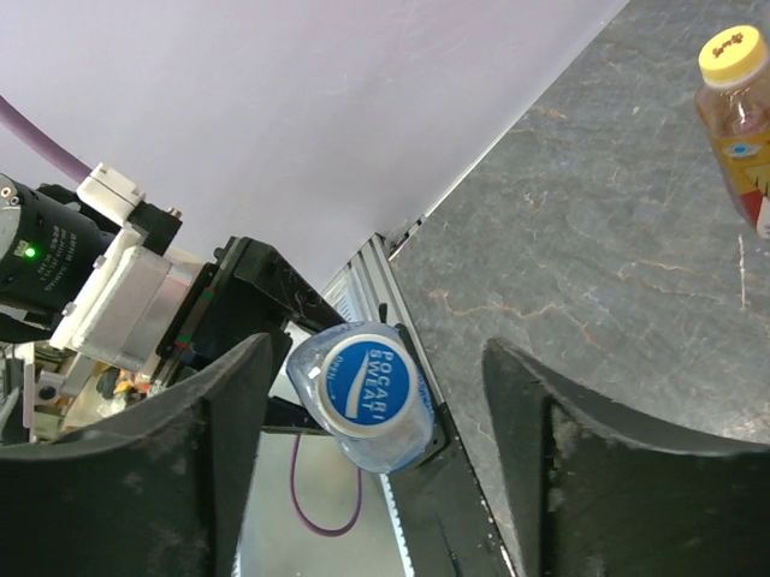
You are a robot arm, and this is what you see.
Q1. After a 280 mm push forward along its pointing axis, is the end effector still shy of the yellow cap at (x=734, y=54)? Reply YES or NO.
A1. NO

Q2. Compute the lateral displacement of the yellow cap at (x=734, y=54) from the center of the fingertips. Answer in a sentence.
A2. Lining my fingers up with the yellow cap at (x=734, y=54) takes a sideways move of 0.205 m to the right.

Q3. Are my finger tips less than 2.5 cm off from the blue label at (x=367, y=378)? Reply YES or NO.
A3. YES

